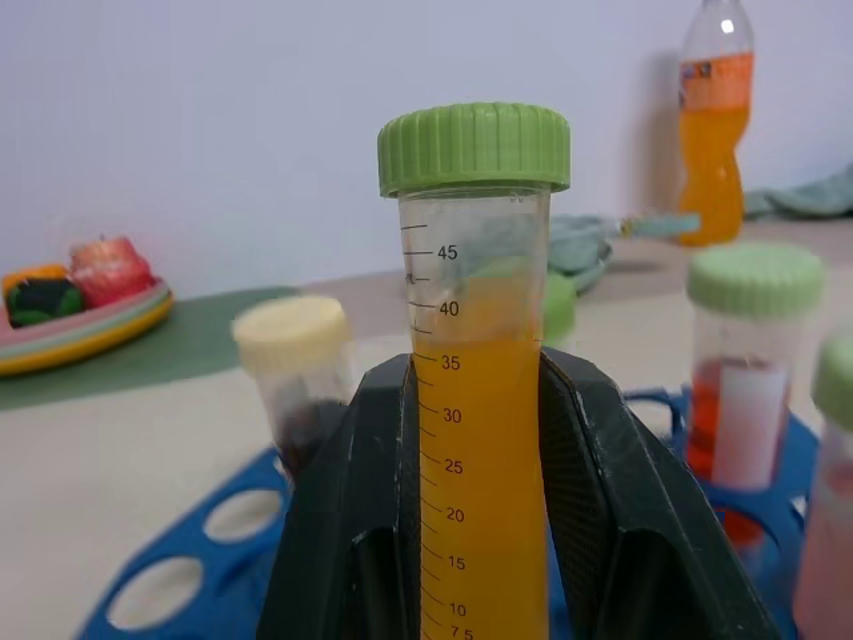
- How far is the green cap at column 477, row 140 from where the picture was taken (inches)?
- The camera is separated from the green cap at column 477, row 140 by 3 in.
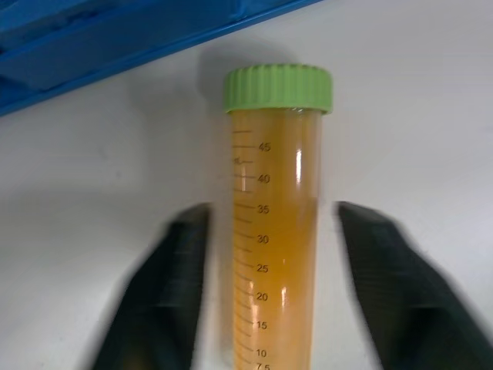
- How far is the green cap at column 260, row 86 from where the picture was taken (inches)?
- The camera is separated from the green cap at column 260, row 86 by 4 in.
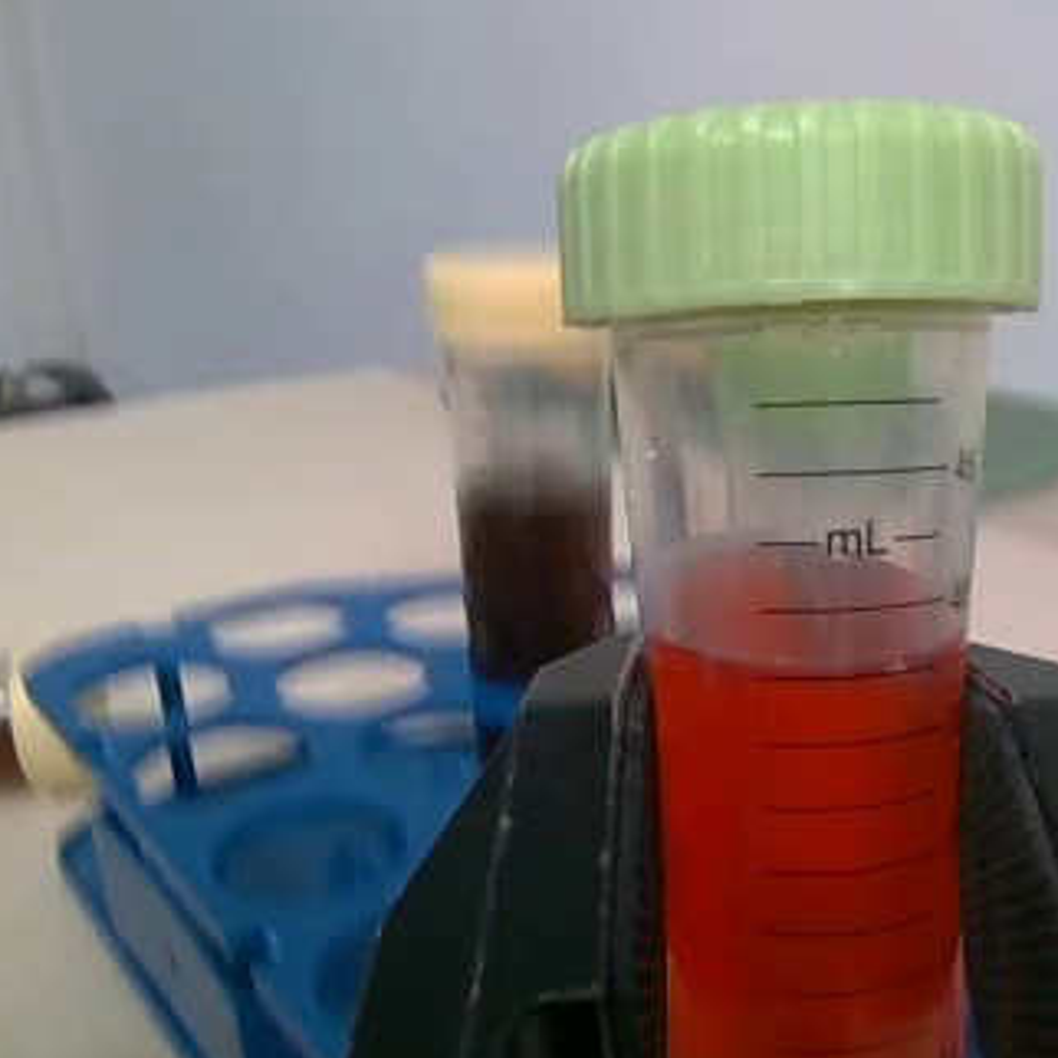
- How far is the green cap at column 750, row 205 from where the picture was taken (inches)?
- The camera is separated from the green cap at column 750, row 205 by 3 in.
